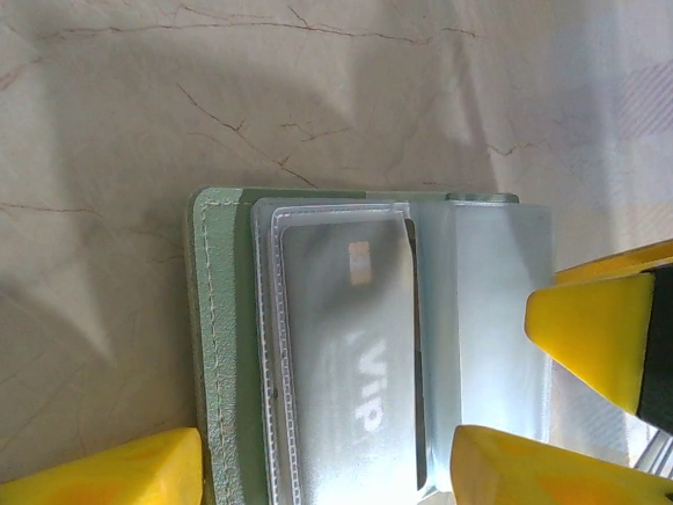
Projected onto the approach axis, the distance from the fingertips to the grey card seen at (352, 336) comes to 0.03 m.
